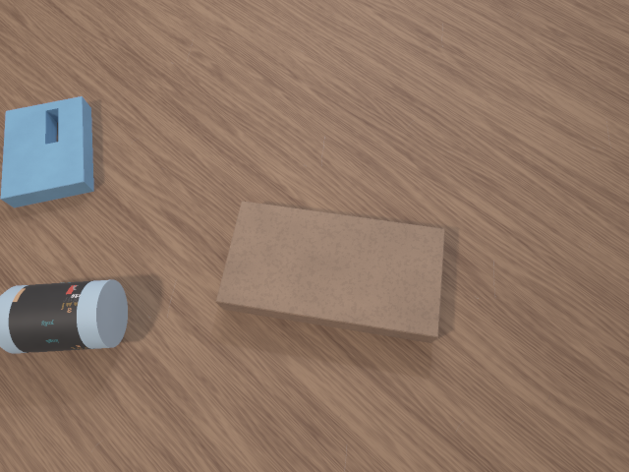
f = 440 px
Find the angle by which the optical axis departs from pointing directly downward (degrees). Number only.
22
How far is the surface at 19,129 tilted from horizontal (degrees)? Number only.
0
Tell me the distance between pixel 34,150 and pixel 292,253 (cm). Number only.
28.0
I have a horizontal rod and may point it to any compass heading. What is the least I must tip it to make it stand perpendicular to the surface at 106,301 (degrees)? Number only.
0
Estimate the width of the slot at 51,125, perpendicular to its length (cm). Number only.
1.3
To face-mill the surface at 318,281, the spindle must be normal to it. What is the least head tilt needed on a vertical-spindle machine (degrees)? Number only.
0
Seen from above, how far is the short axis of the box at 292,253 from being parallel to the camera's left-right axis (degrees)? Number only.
76
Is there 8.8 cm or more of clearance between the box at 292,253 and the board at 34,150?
Yep
